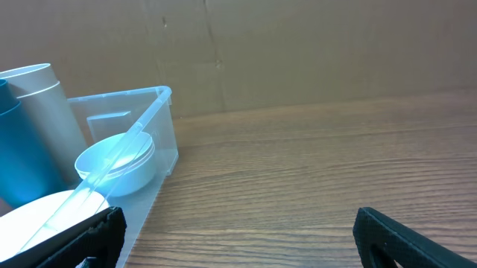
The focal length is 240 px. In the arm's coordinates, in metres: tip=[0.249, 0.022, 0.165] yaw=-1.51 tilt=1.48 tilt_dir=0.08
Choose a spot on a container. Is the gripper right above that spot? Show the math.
Container: pixel (131, 112)
Going straight down, the gripper lands: below the picture
Offset right in the picture ≈ -0.220 m
Offset up in the picture ≈ 0.355 m
Picture right, in the arm's axes = (cos(yaw), sin(yaw)) = (cos(-1.51), sin(-1.51)) = (0.061, -0.998)
Picture up, in the arm's axes = (-sin(yaw), cos(yaw)) = (0.998, 0.061)
Move = offset right × picture right + offset up × picture up = -0.220 × (0.061, -0.998) + 0.355 × (0.998, 0.061) = (0.341, 0.241) m
New position = tip + move = (0.249, 0.022) + (0.341, 0.241) = (0.590, 0.263) m
Distance to move = √(0.341² + 0.241²) = 0.418 m
Lined up (within 0.02 m)? 0.418 ≥ 0.02, so no
